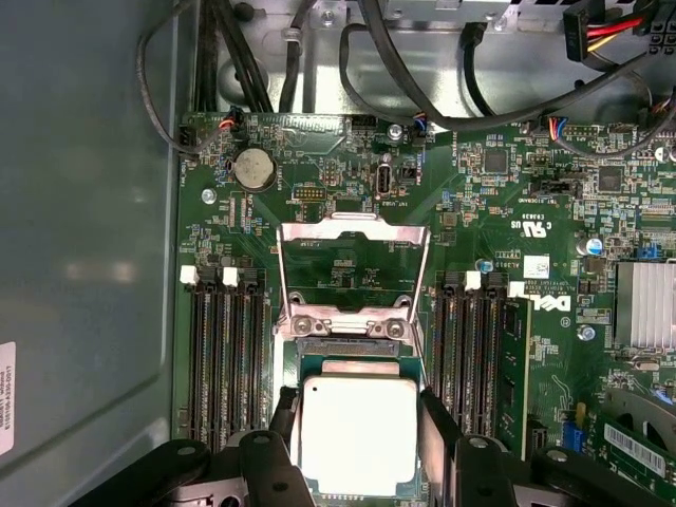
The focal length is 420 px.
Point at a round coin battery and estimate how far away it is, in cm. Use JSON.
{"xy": [254, 167], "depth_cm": 21.1}
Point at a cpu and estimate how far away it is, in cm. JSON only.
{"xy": [357, 433], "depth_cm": 14.8}
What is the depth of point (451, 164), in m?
0.215
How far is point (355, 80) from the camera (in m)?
0.231
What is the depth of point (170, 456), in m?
0.097
